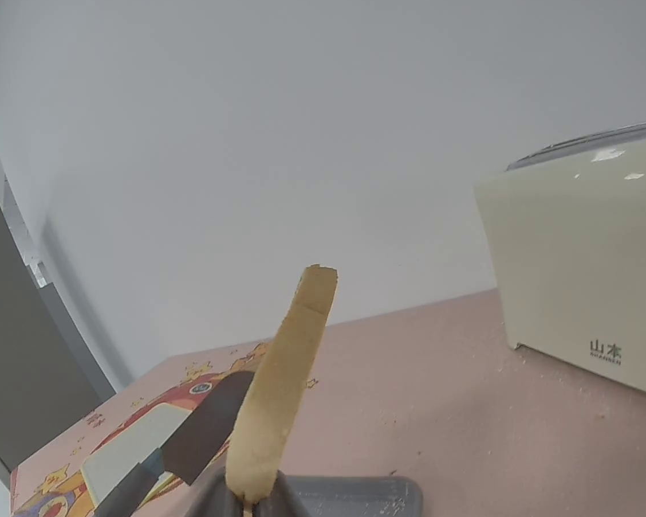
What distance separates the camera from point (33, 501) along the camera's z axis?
22.5 cm

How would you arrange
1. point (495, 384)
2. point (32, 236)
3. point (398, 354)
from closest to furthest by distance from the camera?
point (495, 384), point (398, 354), point (32, 236)

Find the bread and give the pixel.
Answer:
(278, 400)

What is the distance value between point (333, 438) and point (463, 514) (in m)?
0.138

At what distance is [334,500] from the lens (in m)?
0.170

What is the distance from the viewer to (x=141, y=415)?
1.470 ft

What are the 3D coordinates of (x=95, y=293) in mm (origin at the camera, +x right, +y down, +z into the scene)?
(-907, 110, 967)

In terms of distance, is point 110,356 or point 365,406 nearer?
point 365,406

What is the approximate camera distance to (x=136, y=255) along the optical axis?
746 mm

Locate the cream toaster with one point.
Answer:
(639, 268)

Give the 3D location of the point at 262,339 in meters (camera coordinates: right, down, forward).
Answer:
(-0.129, 0.175, 0.625)

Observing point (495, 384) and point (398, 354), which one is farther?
point (398, 354)

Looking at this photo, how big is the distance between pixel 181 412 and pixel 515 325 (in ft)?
1.556

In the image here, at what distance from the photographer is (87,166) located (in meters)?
0.728

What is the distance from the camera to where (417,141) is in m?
0.397

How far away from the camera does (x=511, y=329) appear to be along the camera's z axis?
0.269 metres

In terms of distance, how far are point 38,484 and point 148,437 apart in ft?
0.938

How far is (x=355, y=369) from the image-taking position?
0.356 meters

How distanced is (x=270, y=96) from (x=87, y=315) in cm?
129.2
